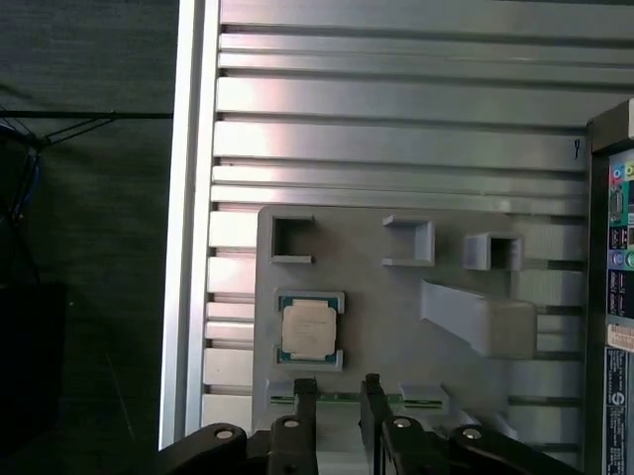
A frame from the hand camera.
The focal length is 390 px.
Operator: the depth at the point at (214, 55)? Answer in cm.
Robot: 34.8
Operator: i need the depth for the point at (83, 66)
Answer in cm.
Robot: 123.5
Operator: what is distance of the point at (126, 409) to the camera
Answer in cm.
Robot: 118.1
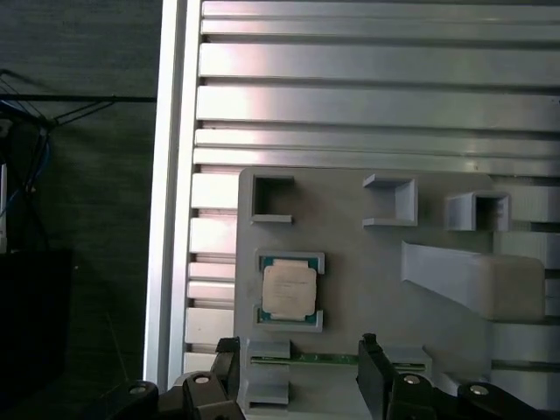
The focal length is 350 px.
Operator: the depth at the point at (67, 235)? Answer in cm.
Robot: 119.3
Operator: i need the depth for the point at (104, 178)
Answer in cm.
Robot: 120.2
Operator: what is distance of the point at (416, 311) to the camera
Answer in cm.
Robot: 29.2
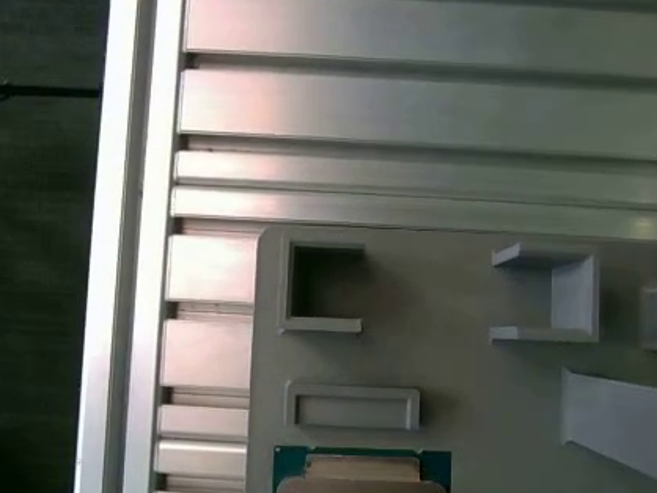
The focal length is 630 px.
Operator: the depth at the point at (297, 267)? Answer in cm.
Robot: 26.8
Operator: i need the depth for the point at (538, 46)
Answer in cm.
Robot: 30.6
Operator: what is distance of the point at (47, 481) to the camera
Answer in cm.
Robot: 109.7
